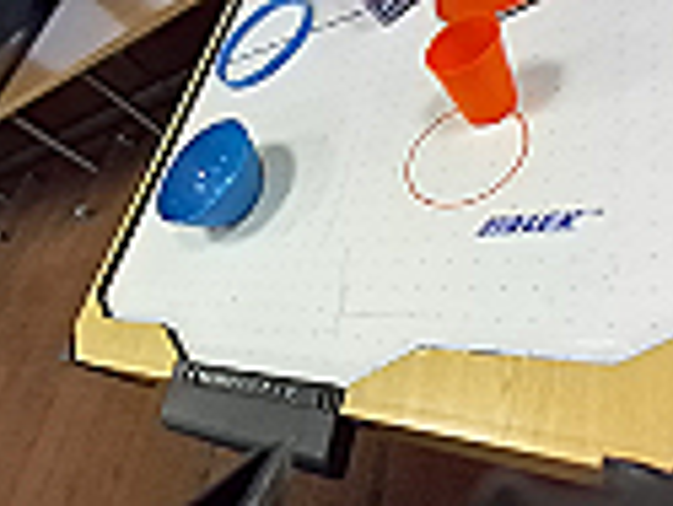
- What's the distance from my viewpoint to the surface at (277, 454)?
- 4.4 in
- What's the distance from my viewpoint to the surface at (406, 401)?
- 14.6 in
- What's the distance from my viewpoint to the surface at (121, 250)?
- 30.5 in
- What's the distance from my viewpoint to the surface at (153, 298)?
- 25.9 in
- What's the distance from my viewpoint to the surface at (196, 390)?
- 20.1 in
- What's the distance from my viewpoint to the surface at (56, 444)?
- 86.9 in
